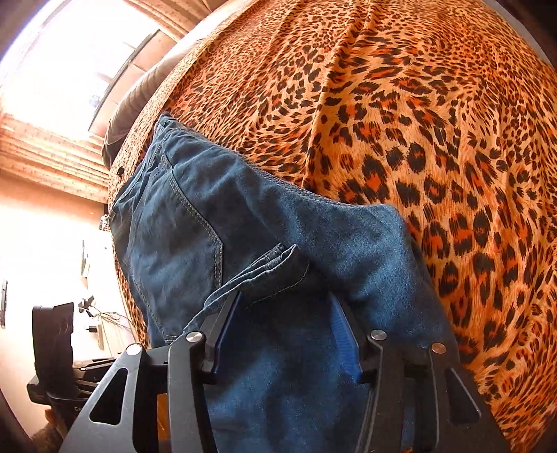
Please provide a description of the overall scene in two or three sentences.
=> A blue denim-like garment with visible stitching lies partly folded on an orange and black leopard-print cover. The dark fingers of a gripper extend over the garment from the bottom of the view. A bright, pale area of the room is visible in the background on the left, with some cables near the edge of the cover.
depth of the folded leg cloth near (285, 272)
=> 11.0cm
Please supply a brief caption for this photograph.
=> Gripper above denim on leopard print
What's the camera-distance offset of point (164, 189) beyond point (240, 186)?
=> 4.5cm
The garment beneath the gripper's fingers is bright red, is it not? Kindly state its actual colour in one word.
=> Blue
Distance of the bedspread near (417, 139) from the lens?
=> 11.3cm
